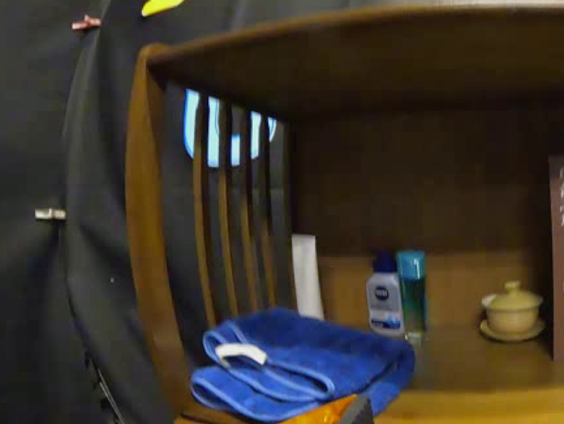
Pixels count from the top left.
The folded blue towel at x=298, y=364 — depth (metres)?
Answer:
Roughly 0.367 metres from the viewpoint.
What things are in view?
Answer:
A wooden shelf holds a folded towel, a white tube, two bottles and a lidded cup on a saucer, with dark fabric and clips behind it.
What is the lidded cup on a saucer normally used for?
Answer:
Brewing or drinking tea
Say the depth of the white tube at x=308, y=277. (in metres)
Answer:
I'd say 0.581 metres.
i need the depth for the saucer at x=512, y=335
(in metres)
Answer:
Looks like 0.448 metres.
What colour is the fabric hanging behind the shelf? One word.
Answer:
Black
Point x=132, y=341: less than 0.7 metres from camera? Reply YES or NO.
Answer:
NO
